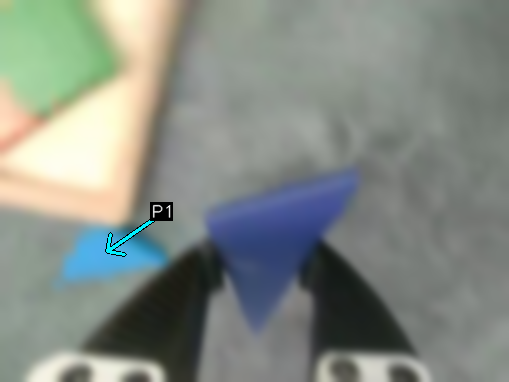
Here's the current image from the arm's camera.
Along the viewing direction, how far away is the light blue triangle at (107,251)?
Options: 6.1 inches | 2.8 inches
6.1 inches
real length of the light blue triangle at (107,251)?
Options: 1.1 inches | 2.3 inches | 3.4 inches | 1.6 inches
1.6 inches
